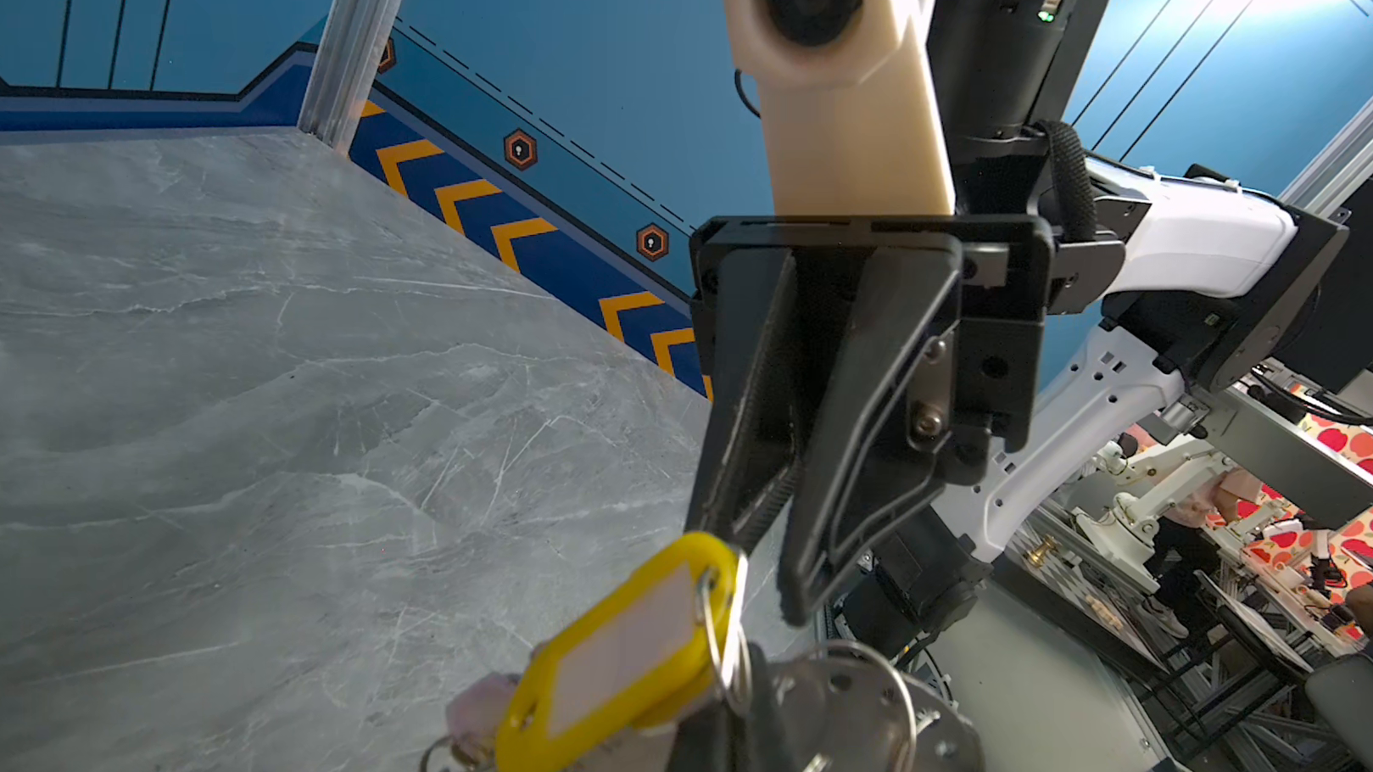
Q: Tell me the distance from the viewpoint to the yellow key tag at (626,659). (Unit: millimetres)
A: 83
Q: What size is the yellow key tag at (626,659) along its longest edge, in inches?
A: 1.8
